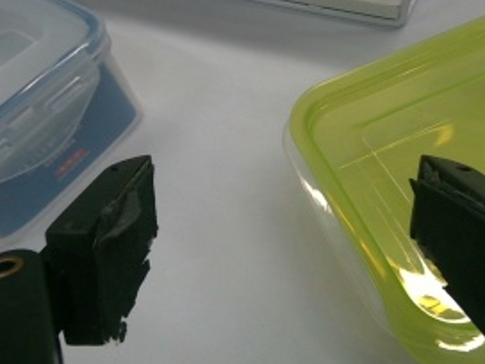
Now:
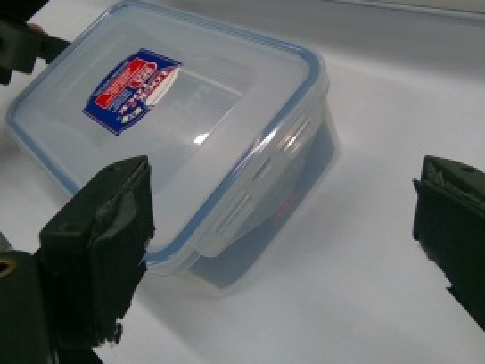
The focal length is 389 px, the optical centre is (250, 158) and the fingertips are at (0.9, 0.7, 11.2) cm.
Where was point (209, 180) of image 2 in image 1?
out of view
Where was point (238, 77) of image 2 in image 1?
[25, 34]
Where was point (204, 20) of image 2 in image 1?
out of view
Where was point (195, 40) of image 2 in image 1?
out of view
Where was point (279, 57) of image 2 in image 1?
[66, 20]
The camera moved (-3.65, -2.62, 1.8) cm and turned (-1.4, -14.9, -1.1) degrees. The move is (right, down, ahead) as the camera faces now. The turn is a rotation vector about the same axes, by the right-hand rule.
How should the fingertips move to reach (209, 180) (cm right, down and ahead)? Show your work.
Match in image 1: out of view, so can't triangulate
Estimated depth ≈ 15.9 cm
Right of the camera = (x - centre x) * depth / focal length = (209 - 250) * 15.9 / 389 = -1.7 cm
Down from the camera = (y - centre y) * depth / focal length = (180 - 158) * 15.9 / 389 = 0.9 cm
From the fingertips = (right, down, depth) - fingertips = (-1.7, 0.9, 15.9) - (0.9, 0.7, 11.2) = (-2.6, 0.2, 4.7) cm
Between the fingers? no
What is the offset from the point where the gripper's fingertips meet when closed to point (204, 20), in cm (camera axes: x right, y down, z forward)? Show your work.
Match in image 1: out of view, so can't triangulate
Estimated depth ≈ 21.9 cm
Right of the camera = (x - centre x) * depth / focal length = (204 - 250) * 21.9 / 389 = -2.6 cm
Down from the camera = (y - centre y) * depth / focal length = (20 - 158) * 21.9 / 389 = -7.8 cm
From the fingertips = (right, down, depth) - fingertips = (-2.6, -7.8, 21.9) - (0.9, 0.7, 11.2) = (-3.5, -8.5, 10.7) cm
Between the fingers? no
